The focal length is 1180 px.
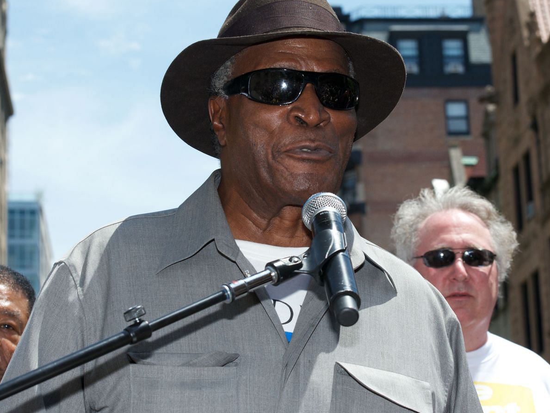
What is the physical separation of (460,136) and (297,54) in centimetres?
6113

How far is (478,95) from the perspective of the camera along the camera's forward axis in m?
64.2

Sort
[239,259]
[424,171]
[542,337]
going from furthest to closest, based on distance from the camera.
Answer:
[424,171], [542,337], [239,259]

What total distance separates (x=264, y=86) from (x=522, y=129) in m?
30.4

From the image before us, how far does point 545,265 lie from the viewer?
99.9 feet

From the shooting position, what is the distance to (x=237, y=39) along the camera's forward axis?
4.00 m

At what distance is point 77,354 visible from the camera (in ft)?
9.29

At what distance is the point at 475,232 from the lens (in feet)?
21.4

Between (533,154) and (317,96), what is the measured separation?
94.6ft

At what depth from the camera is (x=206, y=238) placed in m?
3.79

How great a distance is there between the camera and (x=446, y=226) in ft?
21.5

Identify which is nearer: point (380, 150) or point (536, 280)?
point (536, 280)

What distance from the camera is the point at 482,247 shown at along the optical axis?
6.47m

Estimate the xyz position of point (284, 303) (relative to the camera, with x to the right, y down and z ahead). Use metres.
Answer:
(0.03, 0.31, 3.83)

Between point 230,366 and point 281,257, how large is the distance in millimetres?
606

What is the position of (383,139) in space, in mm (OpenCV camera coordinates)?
(5840, -3609, 63395)

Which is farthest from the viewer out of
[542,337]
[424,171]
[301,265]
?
[424,171]

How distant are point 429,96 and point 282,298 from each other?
6113cm

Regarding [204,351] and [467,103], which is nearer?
[204,351]

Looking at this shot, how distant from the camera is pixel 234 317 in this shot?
11.8 feet

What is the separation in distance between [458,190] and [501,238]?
16.0 inches

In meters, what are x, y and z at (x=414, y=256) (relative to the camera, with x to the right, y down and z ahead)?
(0.79, 0.28, 6.66)

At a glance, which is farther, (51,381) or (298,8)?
(298,8)
